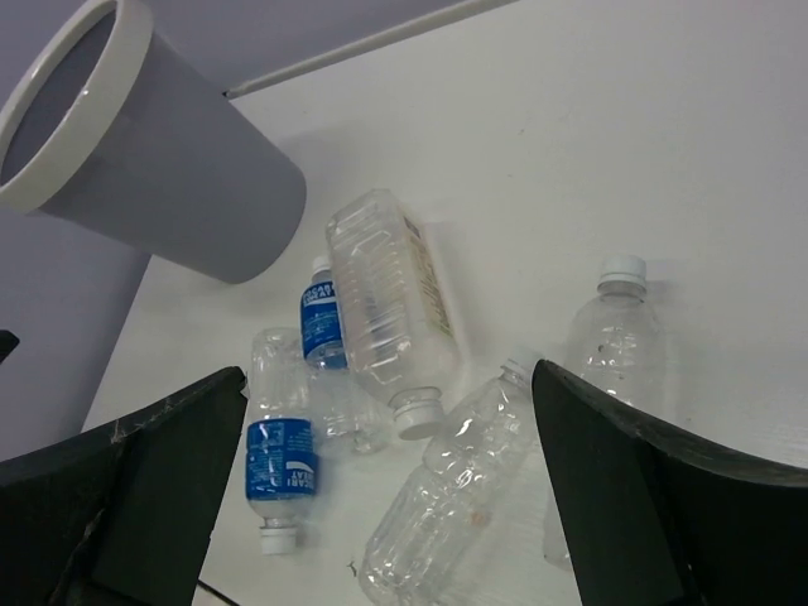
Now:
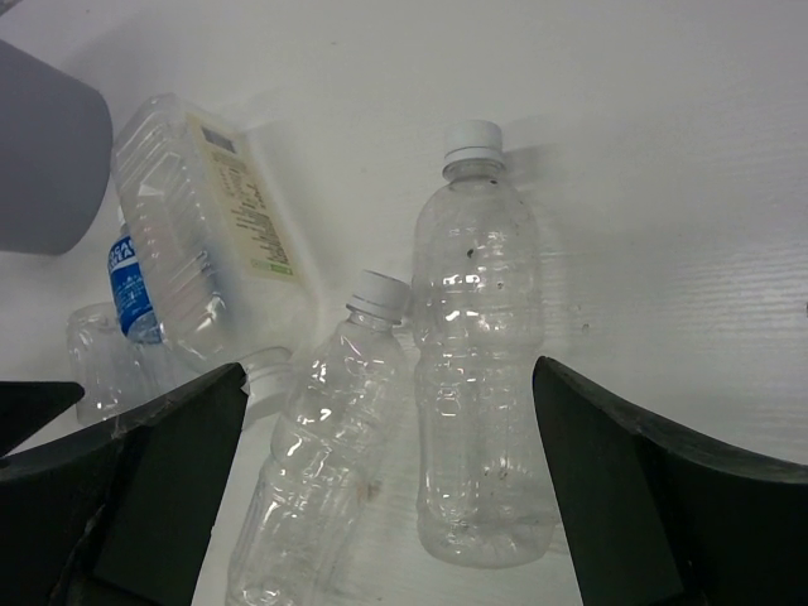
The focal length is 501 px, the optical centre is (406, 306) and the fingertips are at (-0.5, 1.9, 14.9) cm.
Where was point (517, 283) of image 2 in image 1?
[643, 377]
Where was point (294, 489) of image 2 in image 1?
[439, 494]
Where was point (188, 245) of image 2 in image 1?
[387, 299]
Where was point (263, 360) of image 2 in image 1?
[422, 395]
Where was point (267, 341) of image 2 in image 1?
[428, 381]
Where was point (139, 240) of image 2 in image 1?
[345, 287]
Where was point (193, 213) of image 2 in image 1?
[395, 277]
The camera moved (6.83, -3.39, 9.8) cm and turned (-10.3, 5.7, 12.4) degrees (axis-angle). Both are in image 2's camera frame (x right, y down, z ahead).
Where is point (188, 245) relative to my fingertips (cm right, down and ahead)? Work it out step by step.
In image 1: (387, 299)
Lens distortion: small
Corrected for the turn = (387, 299) rotated by (10.3, -5.7, -12.4) degrees = (325, 218)
Shift in x = 325 - 188 = 137 px
Pixels from centre = 325 - 406 = -81 px
Depth = (focal length * move right - pixels from centre * move ahead) / shift = (501 * 6.83 - (-81) * 9.8) / 137 = (3421.83 - (-793.8)) / 137 = 4215.63 / 137 = 30.8 cm
Right of the camera = (x - centre x) * depth / focal length = (188 - 406) * 30.8 / 501 = -13.4 cm
Down from the camera = (y - centre y) * depth / focal length = (245 - 306) * 30.8 / 501 = -3.8 cm
Offset = (right, down, depth) - fingertips = (-13.4, -3.8, 30.8) - (-0.5, 1.9, 14.9) = (-12.9, -5.7, 15.9) cm
Between the fingers? no
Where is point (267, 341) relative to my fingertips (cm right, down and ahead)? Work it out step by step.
In image 1: (428, 381)
Lens distortion: small
Corrected for the turn = (428, 381) rotated by (10.3, -5.7, -12.4) degrees = (384, 290)
Shift in x = 384 - 267 = 117 px
Pixels from centre = 384 - 406 = -22 px
Depth = (focal length * move right - pixels from centre * move ahead) / shift = (501 * 6.83 - (-22) * 9.8) / 117 = (3421.83 - (-215.6)) / 117 = 3637.43 / 117 = 31.1 cm
Right of the camera = (x - centre x) * depth / focal length = (267 - 406) * 31.1 / 501 = -8.6 cm
Down from the camera = (y - centre y) * depth / focal length = (341 - 306) * 31.1 / 501 = 2.2 cm
Offset = (right, down, depth) - fingertips = (-8.6, 2.2, 31.1) - (-0.5, 1.9, 14.9) = (-8.1, 0.3, 16.2) cm
Between the fingers? no
